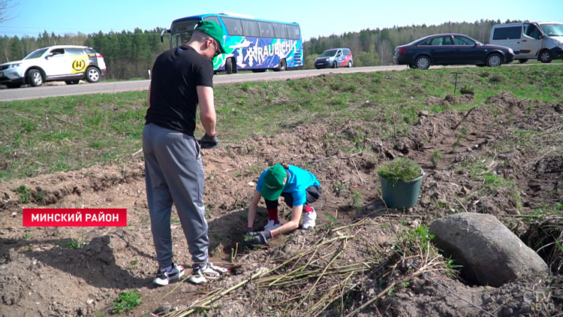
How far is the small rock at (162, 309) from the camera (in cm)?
290.0
